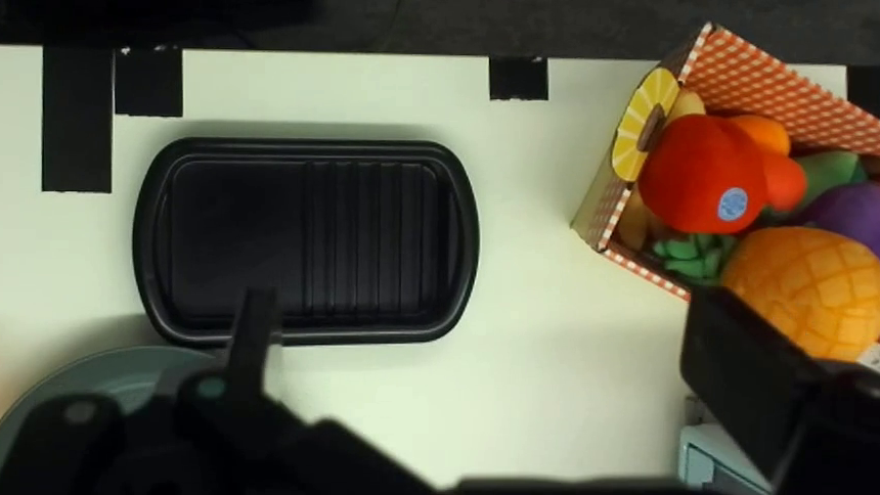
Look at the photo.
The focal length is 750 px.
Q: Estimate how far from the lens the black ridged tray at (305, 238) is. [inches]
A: Roughly 22.5 inches from the viewpoint.
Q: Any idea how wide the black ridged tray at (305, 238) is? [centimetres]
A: Best guess: 15.2 centimetres.
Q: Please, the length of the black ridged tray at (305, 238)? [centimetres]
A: It measures roughly 25.9 centimetres.
